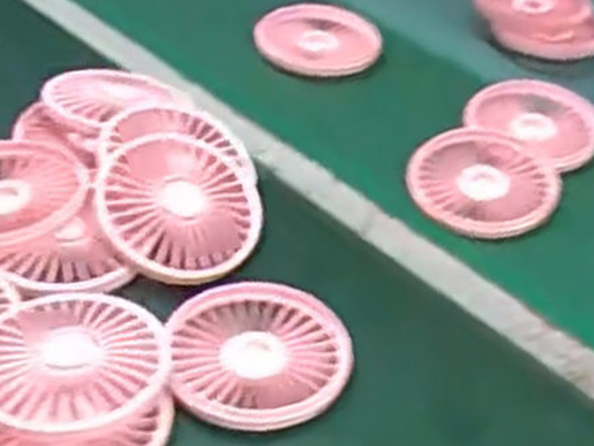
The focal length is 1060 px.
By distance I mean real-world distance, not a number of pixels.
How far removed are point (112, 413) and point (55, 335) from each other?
0.054 meters

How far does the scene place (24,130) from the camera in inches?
23.58

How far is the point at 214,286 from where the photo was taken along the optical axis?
540 mm

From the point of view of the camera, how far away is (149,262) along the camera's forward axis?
542mm

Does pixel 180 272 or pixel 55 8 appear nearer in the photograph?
pixel 180 272

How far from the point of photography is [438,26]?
41.93 inches

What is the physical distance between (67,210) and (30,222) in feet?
0.063

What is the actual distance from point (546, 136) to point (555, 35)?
0.458 ft

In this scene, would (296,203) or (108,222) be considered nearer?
(108,222)

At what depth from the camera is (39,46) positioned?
0.749 metres

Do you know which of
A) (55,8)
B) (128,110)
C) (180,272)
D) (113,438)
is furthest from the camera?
(55,8)

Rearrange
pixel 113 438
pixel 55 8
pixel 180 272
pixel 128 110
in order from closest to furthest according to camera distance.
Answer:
pixel 113 438 < pixel 180 272 < pixel 128 110 < pixel 55 8

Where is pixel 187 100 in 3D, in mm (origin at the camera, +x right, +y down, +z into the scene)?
(-64, -72, 623)

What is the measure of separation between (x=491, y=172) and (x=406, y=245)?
0.095 metres

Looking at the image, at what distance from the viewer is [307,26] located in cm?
76.2

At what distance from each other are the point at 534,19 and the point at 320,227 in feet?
1.056

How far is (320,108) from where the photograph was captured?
0.761 meters

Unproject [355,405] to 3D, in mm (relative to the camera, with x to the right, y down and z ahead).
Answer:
(27, 84, 495)

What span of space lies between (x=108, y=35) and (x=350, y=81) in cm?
16.7

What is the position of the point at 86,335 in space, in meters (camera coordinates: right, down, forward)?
(-0.094, 0.050, 0.488)

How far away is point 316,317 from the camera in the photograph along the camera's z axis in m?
0.530

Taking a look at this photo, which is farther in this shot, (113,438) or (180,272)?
(180,272)

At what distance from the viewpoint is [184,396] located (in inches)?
18.93
